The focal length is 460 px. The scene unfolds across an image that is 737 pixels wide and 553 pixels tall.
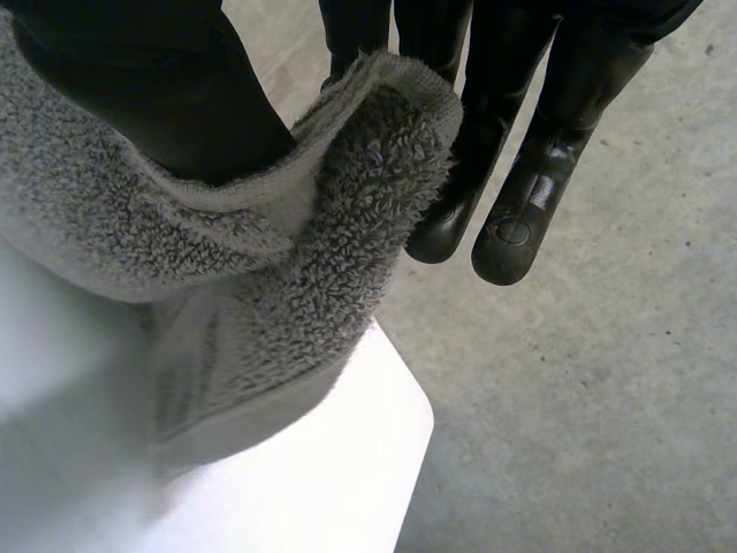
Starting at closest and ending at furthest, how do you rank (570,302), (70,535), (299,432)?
(70,535) → (299,432) → (570,302)

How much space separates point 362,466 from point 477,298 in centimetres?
32.4

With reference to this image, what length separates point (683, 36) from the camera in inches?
22.28

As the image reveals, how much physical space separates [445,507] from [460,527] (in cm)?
4.9

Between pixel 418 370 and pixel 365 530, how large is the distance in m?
0.332

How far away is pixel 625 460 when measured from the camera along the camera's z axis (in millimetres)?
732

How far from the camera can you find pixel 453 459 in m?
0.834

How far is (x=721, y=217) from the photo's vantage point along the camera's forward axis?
60.2cm

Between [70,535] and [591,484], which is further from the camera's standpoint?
[591,484]

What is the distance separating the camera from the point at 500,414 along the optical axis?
30.72 inches

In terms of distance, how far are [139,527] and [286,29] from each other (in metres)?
0.698

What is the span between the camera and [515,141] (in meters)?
0.660

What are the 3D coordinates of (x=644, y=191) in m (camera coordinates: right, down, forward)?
(0.388, -0.112, 0.623)

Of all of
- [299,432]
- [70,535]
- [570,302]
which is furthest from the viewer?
[570,302]

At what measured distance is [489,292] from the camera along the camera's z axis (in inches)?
28.75

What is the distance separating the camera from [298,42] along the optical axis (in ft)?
2.365

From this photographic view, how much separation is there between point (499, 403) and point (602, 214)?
1.153 ft

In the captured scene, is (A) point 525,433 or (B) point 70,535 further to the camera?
(A) point 525,433

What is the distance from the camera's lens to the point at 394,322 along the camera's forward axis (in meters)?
0.798

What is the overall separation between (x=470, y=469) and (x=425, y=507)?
13.7cm

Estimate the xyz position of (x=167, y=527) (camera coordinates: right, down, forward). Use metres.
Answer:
(-0.148, 0.191, 0.338)

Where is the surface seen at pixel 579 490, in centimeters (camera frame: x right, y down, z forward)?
(36.9, 37.3, 77.1)

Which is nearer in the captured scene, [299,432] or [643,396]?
[299,432]
